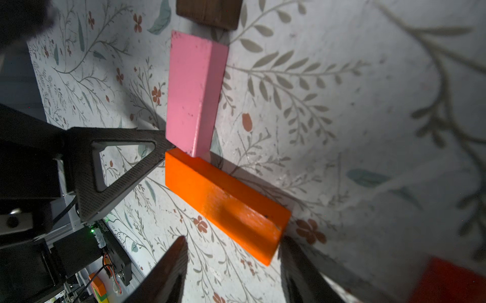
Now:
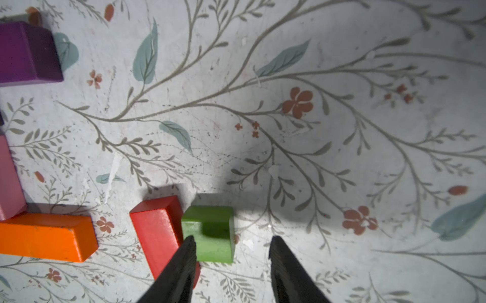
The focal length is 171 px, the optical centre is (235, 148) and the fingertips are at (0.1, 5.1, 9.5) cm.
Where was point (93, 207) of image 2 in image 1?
[308, 202]
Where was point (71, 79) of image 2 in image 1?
out of view
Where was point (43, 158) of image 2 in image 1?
[269, 100]
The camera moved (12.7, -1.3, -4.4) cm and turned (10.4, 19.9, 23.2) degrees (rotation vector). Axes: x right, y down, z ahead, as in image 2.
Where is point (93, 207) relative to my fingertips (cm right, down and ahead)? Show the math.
Same point in image 1: (308, 202)
Lens distortion: small
With the camera's turn undone = (308, 202) rotated by (-10.4, -19.9, -23.2) degrees = (268, 209)
Disparity in x = 268 − 93 = 175 px
Pixels from centre = 268 − 235 = 33 px
Depth = (focal length × move right − pixels from centre × move ahead) / disparity = (171 × 12.7 − 33 × (-4.4)) / 175 = (2171.7 − (-145.2)) / 175 = 2316.9 / 175 = 13.2 cm
Right of the camera ≈ -10.9 cm
Down from the camera ≈ 4.3 cm
From the fingertips = (right, down, depth) − fingertips = (-10.9, 4.3, 13.2) − (0.1, 5.1, 9.5) = (-11.0, -0.8, 3.7) cm
Between the fingers? no
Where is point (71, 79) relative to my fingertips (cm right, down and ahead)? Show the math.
Same point in image 1: out of view, so can't triangulate
Estimated depth ≈ 11.1 cm
Right of the camera ≈ -10.7 cm
Down from the camera ≈ -4.2 cm
From the fingertips = (right, down, depth) − fingertips = (-10.7, -4.2, 11.1) − (0.1, 5.1, 9.5) = (-10.8, -9.3, 1.6) cm
Between the fingers? no
